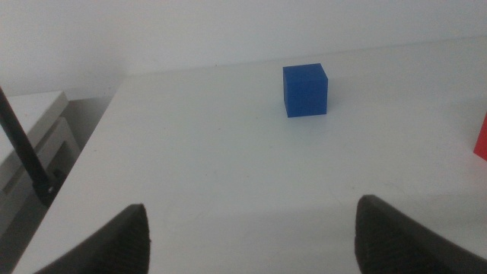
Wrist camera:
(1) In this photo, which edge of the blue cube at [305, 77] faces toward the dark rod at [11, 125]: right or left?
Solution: Left.
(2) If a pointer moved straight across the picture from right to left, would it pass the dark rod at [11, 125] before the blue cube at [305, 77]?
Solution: No.
